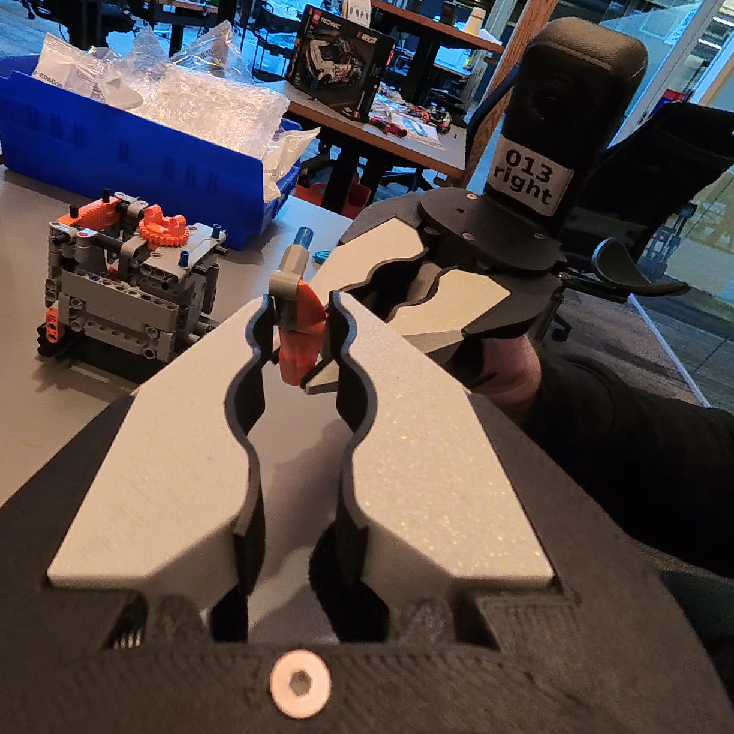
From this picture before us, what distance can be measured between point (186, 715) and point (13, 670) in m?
0.022

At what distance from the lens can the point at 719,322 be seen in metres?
3.627

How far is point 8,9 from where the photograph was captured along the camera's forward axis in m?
3.870

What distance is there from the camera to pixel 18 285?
33.2cm

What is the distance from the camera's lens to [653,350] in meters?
2.867

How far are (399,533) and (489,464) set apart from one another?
2.1 cm

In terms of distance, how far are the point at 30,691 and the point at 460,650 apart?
4.4 cm

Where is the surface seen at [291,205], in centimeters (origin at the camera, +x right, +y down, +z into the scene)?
(-11.2, -22.8, 66.0)

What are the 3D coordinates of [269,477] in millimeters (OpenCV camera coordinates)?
(-62, 67, 293)

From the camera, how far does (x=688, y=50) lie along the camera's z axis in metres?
4.204

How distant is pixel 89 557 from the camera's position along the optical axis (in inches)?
2.42

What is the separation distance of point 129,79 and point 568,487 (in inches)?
22.61

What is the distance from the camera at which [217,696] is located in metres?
0.048

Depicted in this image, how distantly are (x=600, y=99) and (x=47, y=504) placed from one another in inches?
8.90

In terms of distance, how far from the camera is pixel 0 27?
3.344 meters

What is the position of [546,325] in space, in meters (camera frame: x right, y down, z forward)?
(0.688, -0.170, 2.032)

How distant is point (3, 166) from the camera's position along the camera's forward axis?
1.500ft
